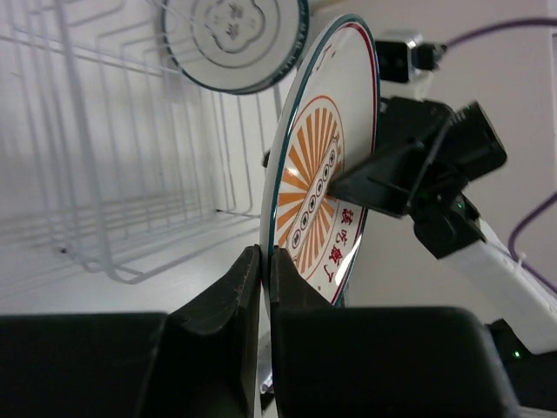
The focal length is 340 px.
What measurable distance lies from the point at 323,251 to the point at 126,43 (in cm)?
33.8

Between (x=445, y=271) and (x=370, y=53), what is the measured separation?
2.798 ft

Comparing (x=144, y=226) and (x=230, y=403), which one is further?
(x=144, y=226)

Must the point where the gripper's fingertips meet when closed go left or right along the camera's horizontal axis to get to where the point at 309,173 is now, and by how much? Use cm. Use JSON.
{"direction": "right", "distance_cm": 2.4}

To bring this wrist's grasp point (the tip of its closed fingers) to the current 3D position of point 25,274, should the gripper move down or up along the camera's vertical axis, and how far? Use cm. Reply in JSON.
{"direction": "down", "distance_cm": 3.8}

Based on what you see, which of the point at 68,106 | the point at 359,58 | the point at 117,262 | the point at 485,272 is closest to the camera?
the point at 359,58

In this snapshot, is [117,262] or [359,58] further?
[117,262]

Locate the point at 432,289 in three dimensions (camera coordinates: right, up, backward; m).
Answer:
(0.419, -0.222, -0.940)

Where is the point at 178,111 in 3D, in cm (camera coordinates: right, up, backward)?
(-14.2, 13.6, -47.0)

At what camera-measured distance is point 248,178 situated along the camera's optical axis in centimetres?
61.7

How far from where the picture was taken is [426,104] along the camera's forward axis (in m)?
0.287

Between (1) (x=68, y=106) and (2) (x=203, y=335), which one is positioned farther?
(1) (x=68, y=106)

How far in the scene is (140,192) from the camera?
1.329 feet

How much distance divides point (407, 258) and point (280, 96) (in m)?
0.568

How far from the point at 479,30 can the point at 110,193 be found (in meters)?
0.908

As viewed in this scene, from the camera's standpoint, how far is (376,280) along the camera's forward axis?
101.2cm

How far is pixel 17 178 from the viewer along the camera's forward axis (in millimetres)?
291

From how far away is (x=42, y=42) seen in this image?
31.6 cm

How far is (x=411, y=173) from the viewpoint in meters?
0.282

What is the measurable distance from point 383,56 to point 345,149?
133 mm

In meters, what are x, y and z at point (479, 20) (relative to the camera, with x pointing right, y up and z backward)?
(0.482, 0.459, -0.821)

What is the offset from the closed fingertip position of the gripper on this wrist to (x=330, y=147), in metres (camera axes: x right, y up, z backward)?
(0.039, 0.059, -0.077)

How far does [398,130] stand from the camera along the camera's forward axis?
29.3 centimetres

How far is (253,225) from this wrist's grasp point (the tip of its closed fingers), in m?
0.476

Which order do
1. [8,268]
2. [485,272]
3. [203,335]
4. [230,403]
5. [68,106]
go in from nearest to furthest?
[203,335]
[230,403]
[8,268]
[68,106]
[485,272]

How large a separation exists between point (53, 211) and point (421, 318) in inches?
14.28

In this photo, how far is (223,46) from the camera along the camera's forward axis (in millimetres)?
442
